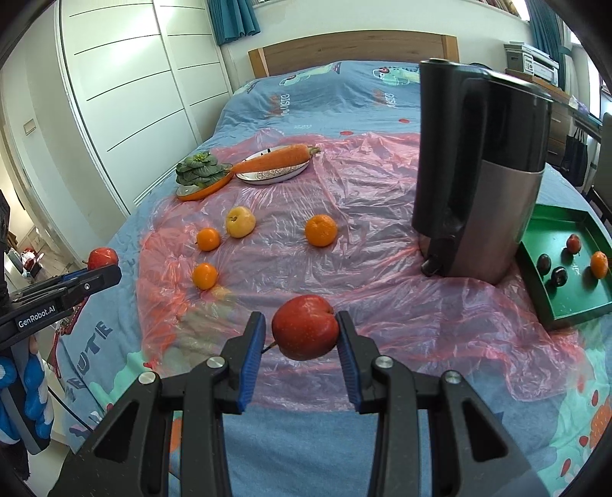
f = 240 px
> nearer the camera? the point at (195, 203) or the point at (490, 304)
The point at (490, 304), it seems.
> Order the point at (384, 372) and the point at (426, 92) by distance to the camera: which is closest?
The point at (384, 372) is closer.
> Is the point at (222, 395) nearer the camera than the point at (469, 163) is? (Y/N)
Y
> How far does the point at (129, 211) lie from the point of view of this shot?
It's 91.4 cm away.
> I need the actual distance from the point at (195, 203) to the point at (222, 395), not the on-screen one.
Somewhere around 52.2 cm.
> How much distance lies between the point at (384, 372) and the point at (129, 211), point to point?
Best guess: 122.7 cm.
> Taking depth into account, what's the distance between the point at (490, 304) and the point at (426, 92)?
roughly 21.7 cm
